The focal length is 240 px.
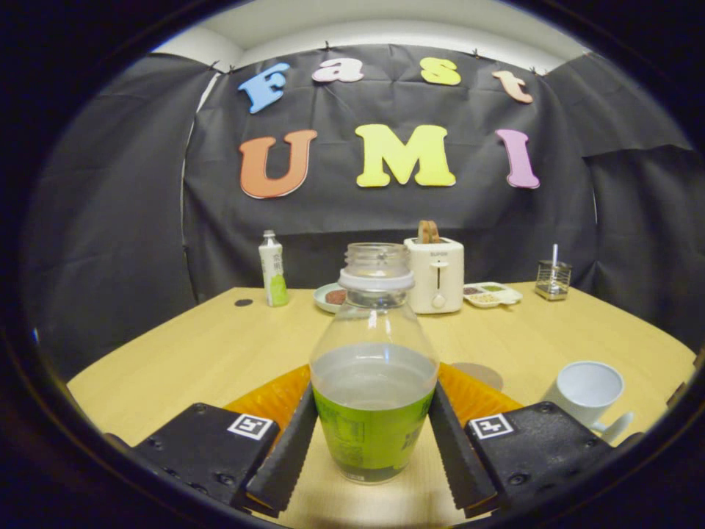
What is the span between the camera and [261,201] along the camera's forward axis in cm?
78.2

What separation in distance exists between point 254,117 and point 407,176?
2.371 ft

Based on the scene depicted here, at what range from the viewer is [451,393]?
3.66 inches

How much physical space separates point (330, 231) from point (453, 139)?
592mm

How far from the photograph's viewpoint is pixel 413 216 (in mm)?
738

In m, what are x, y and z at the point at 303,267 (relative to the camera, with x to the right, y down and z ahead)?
(-0.166, 0.009, 0.793)

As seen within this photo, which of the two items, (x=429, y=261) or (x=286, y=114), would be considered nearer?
(x=429, y=261)

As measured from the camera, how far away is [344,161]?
744mm

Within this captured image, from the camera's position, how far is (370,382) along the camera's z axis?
0.287ft

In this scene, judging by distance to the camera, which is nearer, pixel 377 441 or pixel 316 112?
pixel 377 441

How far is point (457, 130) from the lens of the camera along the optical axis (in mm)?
683

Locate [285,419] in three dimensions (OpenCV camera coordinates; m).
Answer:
(-0.033, 0.078, 0.080)

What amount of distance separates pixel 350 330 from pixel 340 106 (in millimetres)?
966

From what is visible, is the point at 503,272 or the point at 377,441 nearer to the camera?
the point at 377,441

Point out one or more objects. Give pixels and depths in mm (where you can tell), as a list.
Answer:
- toaster [435, 273]: 447 mm
- cup [585, 393]
- table [208, 353]: 314 mm
- bottle [374, 367]: 90 mm
- orange coaster [275, 397]: 97 mm

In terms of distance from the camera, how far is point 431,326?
40.6cm

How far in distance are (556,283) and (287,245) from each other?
83.3cm

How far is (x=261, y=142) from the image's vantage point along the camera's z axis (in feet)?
2.476
